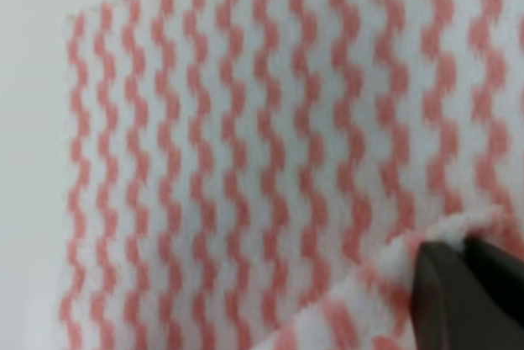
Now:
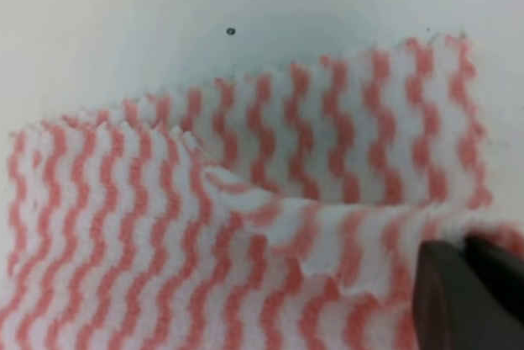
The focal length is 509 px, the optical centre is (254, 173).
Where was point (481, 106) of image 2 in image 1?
out of view
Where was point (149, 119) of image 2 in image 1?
[217, 1]
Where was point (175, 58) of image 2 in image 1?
out of view
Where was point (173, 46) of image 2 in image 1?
out of view
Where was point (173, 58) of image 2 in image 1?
out of view
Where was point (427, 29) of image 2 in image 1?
out of view
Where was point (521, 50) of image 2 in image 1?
out of view
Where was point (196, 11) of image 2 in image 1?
out of view
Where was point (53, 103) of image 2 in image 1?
out of view
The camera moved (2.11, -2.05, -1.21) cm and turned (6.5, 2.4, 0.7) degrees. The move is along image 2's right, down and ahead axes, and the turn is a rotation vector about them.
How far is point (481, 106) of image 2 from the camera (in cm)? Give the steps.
Match in image 1: out of view, so can't triangulate
Depth ≈ 17.7 cm
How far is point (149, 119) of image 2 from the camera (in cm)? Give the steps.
Match in image 1: (217, 1)
Lens distortion: small
With the camera's turn undone = (217, 1) rotated by (-6.5, -2.4, -0.7) degrees = (195, 63)
Shift in y = 63 − 119 = -56 px
Pixels from centre = 63 − 173 = -110 px
Depth = (focal length × move down − pixels from centre × move ahead) ÷ shift = (509 × (-2.05) − (-110) × (-1.21)) ÷ (-56) = (-1043.45 − 133.1) ÷ (-56) = -1176.55 ÷ (-56) = 21.0 cm
